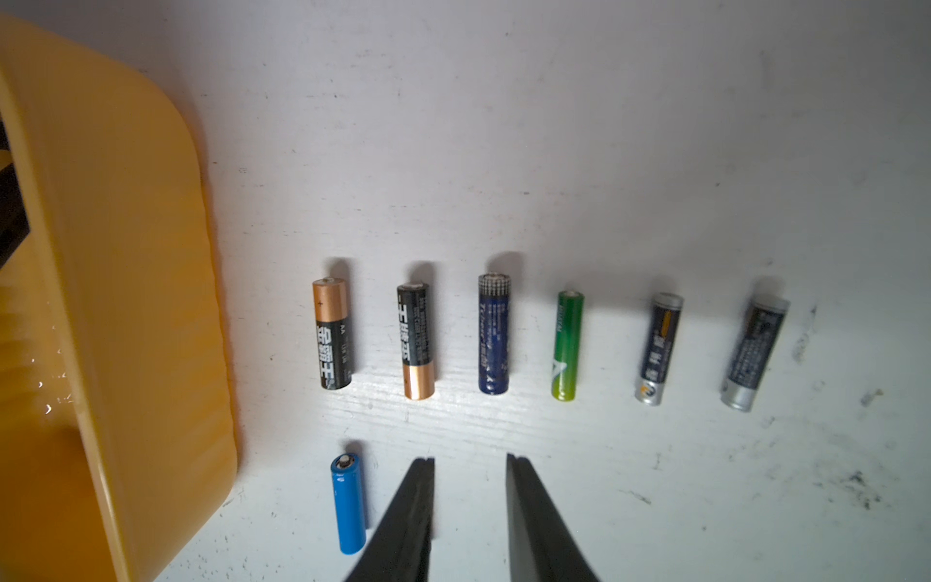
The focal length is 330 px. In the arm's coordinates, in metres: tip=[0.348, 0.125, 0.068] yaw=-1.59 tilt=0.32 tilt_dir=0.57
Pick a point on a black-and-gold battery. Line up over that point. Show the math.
Black-and-gold battery: at (331, 289)
Going straight down, the gripper lands at: (486, 394)
Gap right in the picture ≈ -0.069 m
Gap up in the picture ≈ 0.040 m
Picture right, in the arm's axes = (cos(yaw), sin(yaw)) = (cos(-1.59), sin(-1.59)) = (-0.019, -1.000)
Picture up, in the arm's axes = (-sin(yaw), cos(yaw)) = (1.000, -0.019)
Move = gap right * picture right + gap up * picture up = -0.069 * (-0.019, -1.000) + 0.040 * (1.000, -0.019) = (0.041, 0.068) m
New position = tip + move = (0.348, 0.125) + (0.041, 0.068) = (0.389, 0.193) m
Distance to move = sqrt(0.041^2 + 0.068^2) = 0.079 m
Already lined up (within 0.02 m)? 0.079 >= 0.02, so no
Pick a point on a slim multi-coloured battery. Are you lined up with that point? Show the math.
Slim multi-coloured battery: at (767, 308)
Going straight down, the gripper lands at: (486, 394)
Gap right in the picture ≈ 0.100 m
Gap up in the picture ≈ 0.040 m
Picture right, in the arm's axes = (cos(yaw), sin(yaw)) = (cos(-1.59), sin(-1.59)) = (-0.019, -1.000)
Picture up, in the arm's axes = (-sin(yaw), cos(yaw)) = (1.000, -0.019)
Move = gap right * picture right + gap up * picture up = 0.100 * (-0.019, -1.000) + 0.040 * (1.000, -0.019) = (0.038, -0.101) m
New position = tip + move = (0.348, 0.125) + (0.038, -0.101) = (0.386, 0.024) m
Distance to move = sqrt(0.038^2 + (-0.101)^2) = 0.108 m
Lined up (within 0.02 m)? 0.108 >= 0.02, so no
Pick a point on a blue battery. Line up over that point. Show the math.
Blue battery: at (344, 467)
Going straight down, the gripper lands at: (486, 394)
Gap right in the picture ≈ -0.070 m
Gap up in the picture ≈ -0.046 m
Picture right, in the arm's axes = (cos(yaw), sin(yaw)) = (cos(-1.59), sin(-1.59)) = (-0.019, -1.000)
Picture up, in the arm's axes = (-sin(yaw), cos(yaw)) = (1.000, -0.019)
Move = gap right * picture right + gap up * picture up = -0.070 * (-0.019, -1.000) + (-0.046) * (1.000, -0.019) = (-0.045, 0.071) m
New position = tip + move = (0.348, 0.125) + (-0.045, 0.071) = (0.303, 0.196) m
Distance to move = sqrt((-0.045)^2 + 0.071^2) = 0.084 m
Already lined up (within 0.02 m)? 0.084 >= 0.02, so no
